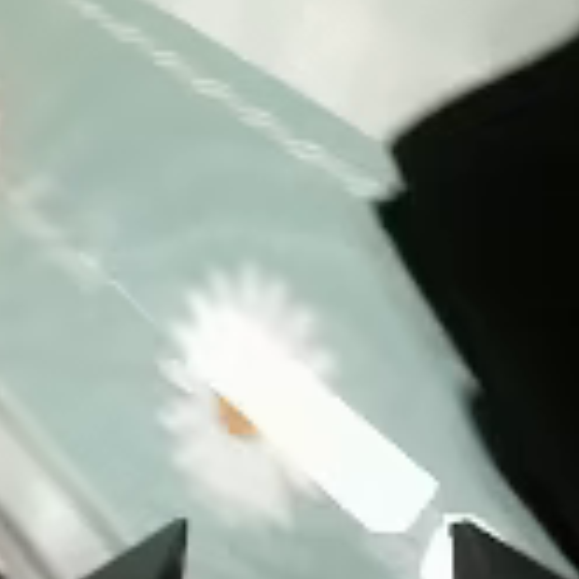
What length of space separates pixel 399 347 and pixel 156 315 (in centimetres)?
15.4

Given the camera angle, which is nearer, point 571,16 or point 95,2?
point 571,16

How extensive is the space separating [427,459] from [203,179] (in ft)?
0.538

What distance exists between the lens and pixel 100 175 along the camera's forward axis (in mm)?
536

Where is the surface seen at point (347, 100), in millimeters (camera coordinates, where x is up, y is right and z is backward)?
(72, 22, -409)

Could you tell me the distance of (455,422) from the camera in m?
0.391

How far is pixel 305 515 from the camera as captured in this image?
457 mm

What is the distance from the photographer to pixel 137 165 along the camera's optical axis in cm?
51.2

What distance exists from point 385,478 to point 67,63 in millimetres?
270

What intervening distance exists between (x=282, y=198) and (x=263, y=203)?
0.039 ft

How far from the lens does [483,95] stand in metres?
0.363

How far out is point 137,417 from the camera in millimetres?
540

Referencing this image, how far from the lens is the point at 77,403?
580 millimetres

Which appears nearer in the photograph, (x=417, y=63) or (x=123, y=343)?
(x=417, y=63)

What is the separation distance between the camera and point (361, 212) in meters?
0.412

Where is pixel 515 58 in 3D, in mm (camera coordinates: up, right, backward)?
(75, 74, -352)

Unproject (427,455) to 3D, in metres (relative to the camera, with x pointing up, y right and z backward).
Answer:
(-0.063, 0.052, -0.402)

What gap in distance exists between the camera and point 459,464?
0.392m

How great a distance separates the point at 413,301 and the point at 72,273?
0.233 metres

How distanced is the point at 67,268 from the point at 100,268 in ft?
0.102

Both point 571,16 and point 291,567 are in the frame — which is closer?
point 571,16
